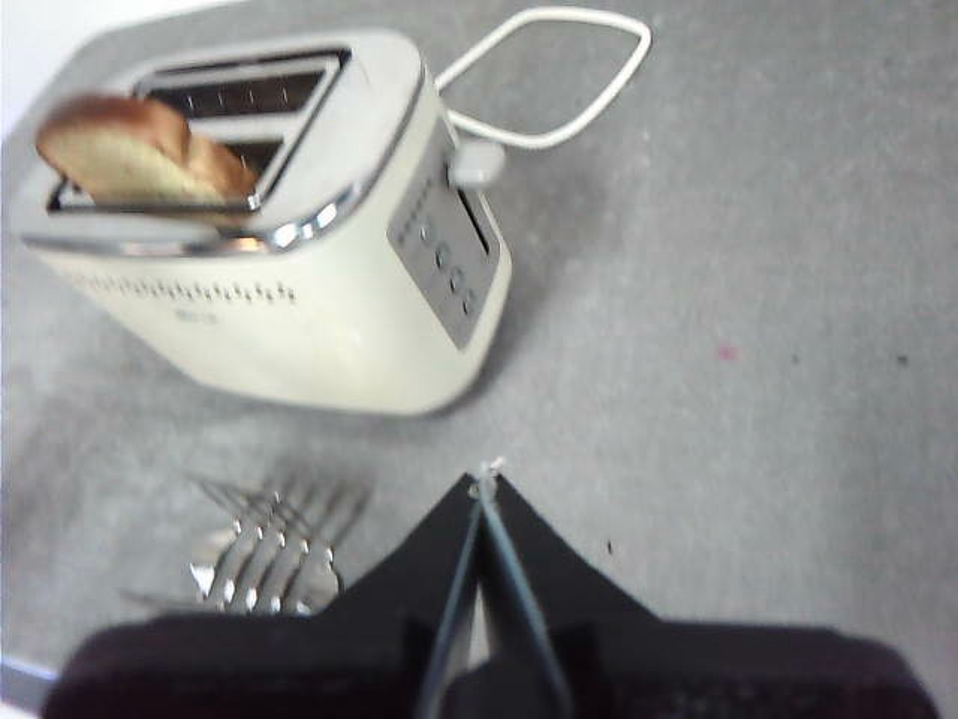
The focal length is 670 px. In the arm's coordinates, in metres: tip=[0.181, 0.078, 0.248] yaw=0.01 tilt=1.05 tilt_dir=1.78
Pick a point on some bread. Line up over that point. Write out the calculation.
Bread: pixel (124, 149)
Going straight down, the gripper lands at: (645, 711)
Gap right in the picture ~ -0.182 m
Gap up in the picture ~ 0.202 m
Picture right, in the arm's axes = (cos(yaw), sin(yaw)) = (cos(0.01), sin(0.01)) = (1.000, 0.010)
Picture up, in the arm's axes = (-sin(yaw), cos(yaw)) = (-0.010, 1.000)
Move = gap right * picture right + gap up * picture up = -0.182 * (1.000, 0.010) + 0.202 * (-0.010, 1.000) = (-0.184, 0.200) m
Target = tip + move = (0.181, 0.078) + (-0.184, 0.200) = (-0.003, 0.278) m
Length of the move = sqrt((-0.184)**2 + 0.200**2) = 0.272 m
Lined up already (within 0.02 m)? 0.272 >= 0.02, so no
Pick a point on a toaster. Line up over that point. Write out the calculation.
Toaster: pixel (351, 292)
Going straight down, the gripper lands at: (645, 711)
Gap right in the picture ~ -0.103 m
Gap up in the picture ~ 0.163 m
Picture right, in the arm's axes = (cos(yaw), sin(yaw)) = (cos(0.01), sin(0.01)) = (1.000, 0.010)
Picture up, in the arm's axes = (-sin(yaw), cos(yaw)) = (-0.010, 1.000)
Move = gap right * picture right + gap up * picture up = -0.103 * (1.000, 0.010) + 0.163 * (-0.010, 1.000) = (-0.105, 0.162) m
Target = tip + move = (0.181, 0.078) + (-0.105, 0.162) = (0.076, 0.240) m
Length of the move = sqrt((-0.105)**2 + 0.162**2) = 0.193 m
Lined up already (within 0.02 m)? 0.193 >= 0.02, so no
